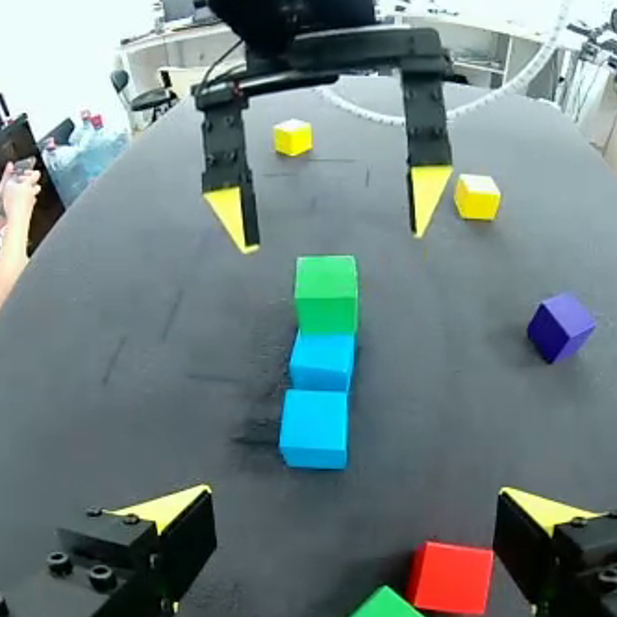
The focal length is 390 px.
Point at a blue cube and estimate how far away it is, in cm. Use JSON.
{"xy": [312, 443], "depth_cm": 17.3}
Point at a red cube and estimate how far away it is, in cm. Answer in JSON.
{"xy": [453, 575], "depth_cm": 14.0}
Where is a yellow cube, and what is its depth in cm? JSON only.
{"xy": [477, 195], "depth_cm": 29.9}
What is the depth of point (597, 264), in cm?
29.8
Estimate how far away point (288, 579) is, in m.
0.16
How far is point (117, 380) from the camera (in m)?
0.22
